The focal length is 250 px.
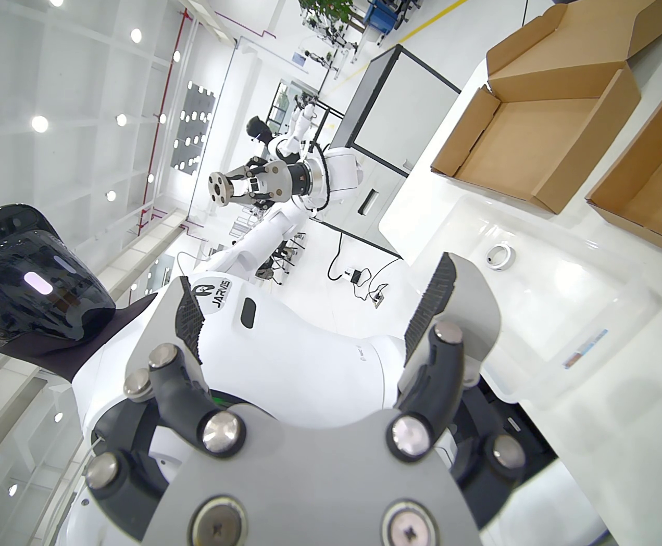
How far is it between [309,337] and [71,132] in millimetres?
5581

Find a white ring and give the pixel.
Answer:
[498, 257]

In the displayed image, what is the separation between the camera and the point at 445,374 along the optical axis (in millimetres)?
73

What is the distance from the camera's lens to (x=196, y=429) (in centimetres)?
6.0

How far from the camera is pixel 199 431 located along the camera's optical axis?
0.194ft

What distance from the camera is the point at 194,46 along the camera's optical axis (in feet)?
15.733

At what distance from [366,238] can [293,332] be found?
86.6cm

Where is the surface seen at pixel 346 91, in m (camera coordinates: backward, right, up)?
(-4.292, 0.240, 3.222)

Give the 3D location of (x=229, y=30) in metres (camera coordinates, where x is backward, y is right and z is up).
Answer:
(-4.620, -2.080, 4.956)

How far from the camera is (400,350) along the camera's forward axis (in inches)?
20.25

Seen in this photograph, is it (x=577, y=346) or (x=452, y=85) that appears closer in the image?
(x=577, y=346)

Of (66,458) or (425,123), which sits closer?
(425,123)

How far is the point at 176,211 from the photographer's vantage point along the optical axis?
6.021m

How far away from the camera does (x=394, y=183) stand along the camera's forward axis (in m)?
1.089

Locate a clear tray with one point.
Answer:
[597, 331]

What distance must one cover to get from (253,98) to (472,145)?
602.2 centimetres

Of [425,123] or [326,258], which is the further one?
[326,258]

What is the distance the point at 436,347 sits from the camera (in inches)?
3.11

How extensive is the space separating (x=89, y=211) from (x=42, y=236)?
237.28 inches
